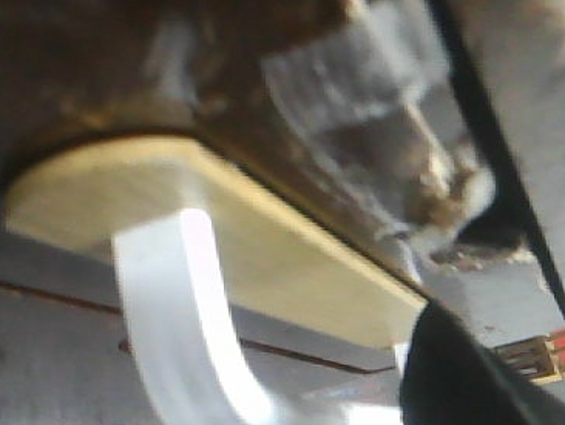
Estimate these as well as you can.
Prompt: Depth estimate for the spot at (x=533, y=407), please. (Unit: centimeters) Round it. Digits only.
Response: 9

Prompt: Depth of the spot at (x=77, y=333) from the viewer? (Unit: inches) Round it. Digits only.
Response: 6

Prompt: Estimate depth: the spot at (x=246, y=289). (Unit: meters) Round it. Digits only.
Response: 0.14

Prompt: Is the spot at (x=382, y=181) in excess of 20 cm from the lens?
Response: No.

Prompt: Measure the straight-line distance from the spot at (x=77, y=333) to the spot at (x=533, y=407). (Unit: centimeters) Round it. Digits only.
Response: 11

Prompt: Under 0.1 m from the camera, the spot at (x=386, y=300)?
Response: No.

